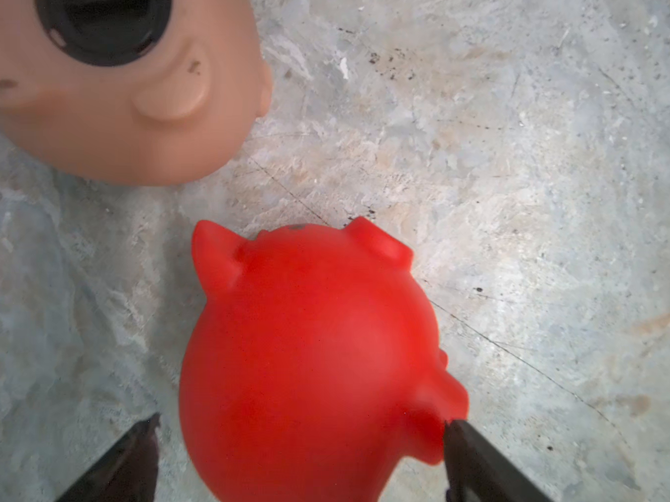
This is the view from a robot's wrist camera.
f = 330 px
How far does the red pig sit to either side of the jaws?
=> Right: 0.7 centimetres
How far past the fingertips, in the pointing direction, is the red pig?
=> 1.7 centimetres
